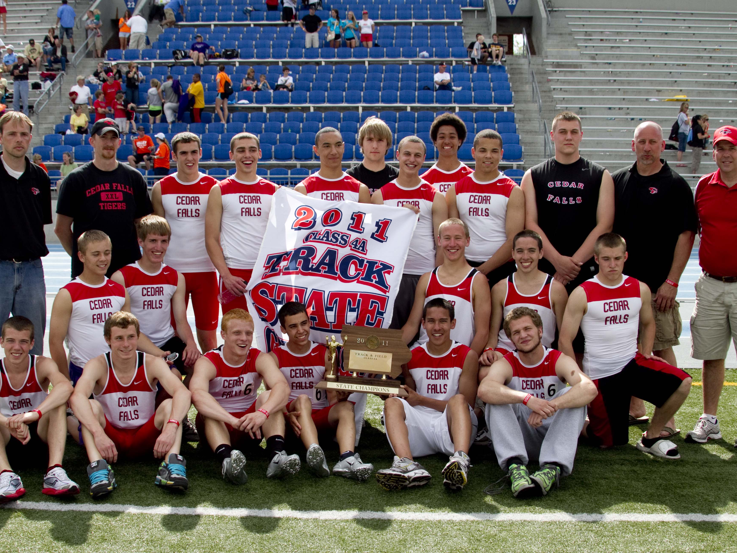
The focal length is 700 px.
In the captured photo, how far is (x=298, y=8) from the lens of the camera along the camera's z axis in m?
24.8

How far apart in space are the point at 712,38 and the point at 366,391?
23.8 meters

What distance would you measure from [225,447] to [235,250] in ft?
5.63

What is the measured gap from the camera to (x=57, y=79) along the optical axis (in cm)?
2084

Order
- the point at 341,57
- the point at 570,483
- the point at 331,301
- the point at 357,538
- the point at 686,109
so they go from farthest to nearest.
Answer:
the point at 341,57
the point at 686,109
the point at 331,301
the point at 570,483
the point at 357,538

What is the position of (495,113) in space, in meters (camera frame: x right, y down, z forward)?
(3.41, -4.37, 18.93)

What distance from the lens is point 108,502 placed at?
383 cm

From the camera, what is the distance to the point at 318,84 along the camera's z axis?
20.5 metres

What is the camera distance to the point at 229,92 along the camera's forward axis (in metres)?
19.0

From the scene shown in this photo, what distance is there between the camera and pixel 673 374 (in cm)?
457

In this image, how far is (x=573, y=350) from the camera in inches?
196

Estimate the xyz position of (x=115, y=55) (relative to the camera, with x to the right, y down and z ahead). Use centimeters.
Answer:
(-806, -703, 2228)

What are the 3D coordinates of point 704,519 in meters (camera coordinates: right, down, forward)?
(1.74, 1.26, 3.67)

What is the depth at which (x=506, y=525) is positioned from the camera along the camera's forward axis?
11.7 feet

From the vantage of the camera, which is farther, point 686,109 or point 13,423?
point 686,109

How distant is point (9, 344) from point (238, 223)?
1841mm

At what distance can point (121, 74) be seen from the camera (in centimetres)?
1991

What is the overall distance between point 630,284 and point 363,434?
2.12 metres

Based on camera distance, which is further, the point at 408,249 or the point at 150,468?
the point at 408,249

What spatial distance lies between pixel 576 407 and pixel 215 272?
2940 mm

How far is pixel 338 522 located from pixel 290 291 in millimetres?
1845

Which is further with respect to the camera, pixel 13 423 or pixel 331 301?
pixel 331 301

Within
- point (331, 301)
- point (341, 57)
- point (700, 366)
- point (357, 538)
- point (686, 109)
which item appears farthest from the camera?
point (341, 57)
